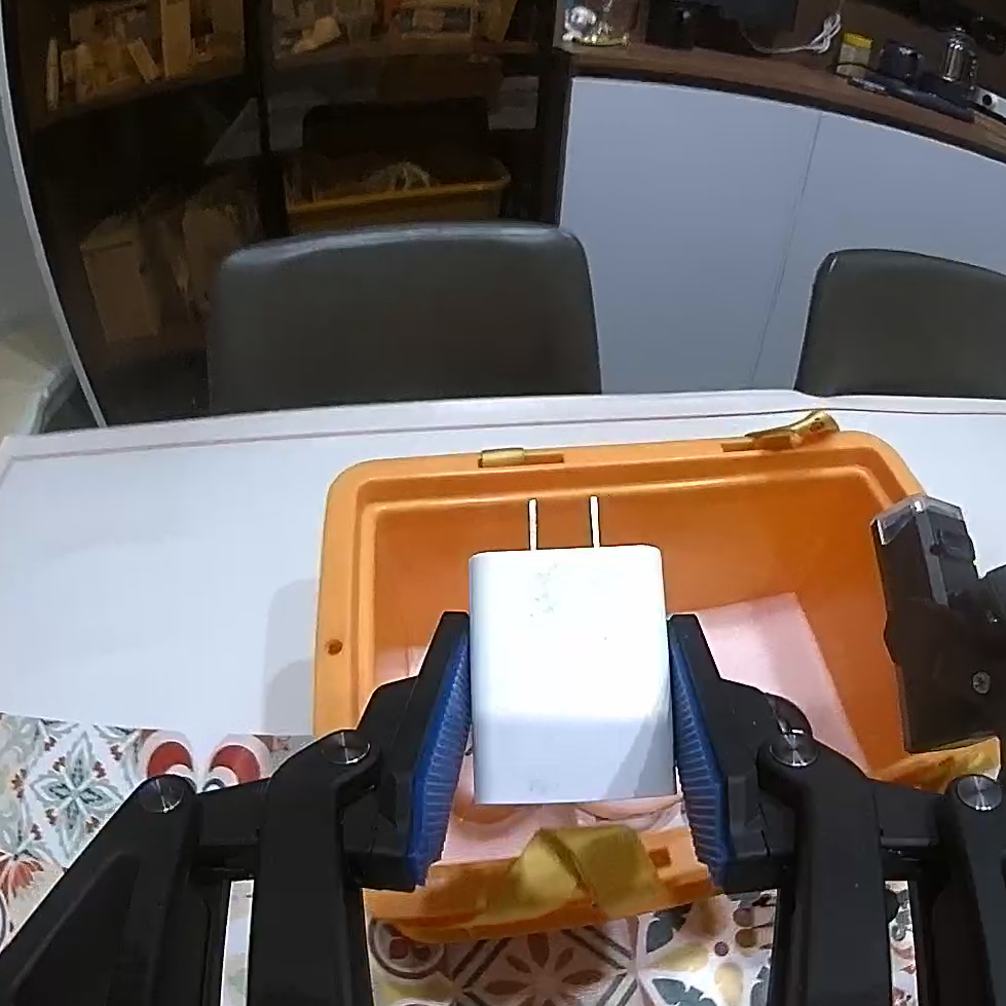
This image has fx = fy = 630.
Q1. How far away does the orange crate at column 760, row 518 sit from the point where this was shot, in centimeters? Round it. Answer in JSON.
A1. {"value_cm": 33}

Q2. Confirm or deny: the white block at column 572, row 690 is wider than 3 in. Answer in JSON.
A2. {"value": false}

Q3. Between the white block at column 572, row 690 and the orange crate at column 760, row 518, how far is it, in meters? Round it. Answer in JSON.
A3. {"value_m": 0.25}

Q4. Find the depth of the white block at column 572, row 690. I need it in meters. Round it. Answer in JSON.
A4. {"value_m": 0.10}

